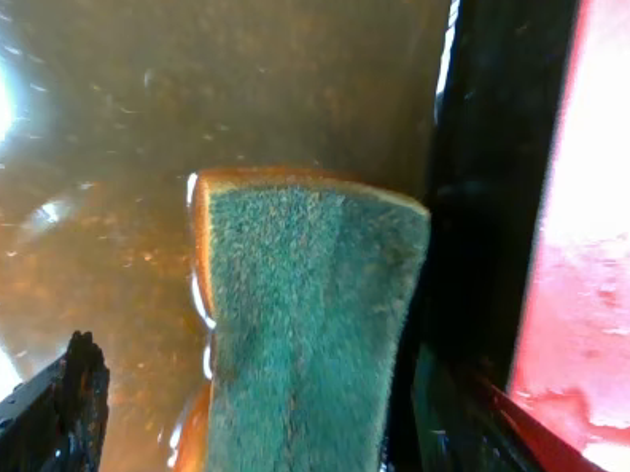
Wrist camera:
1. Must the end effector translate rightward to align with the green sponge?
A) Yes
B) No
A
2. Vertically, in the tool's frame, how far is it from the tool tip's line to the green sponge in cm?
up 1.1 cm
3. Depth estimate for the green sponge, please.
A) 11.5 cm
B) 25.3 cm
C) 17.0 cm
A
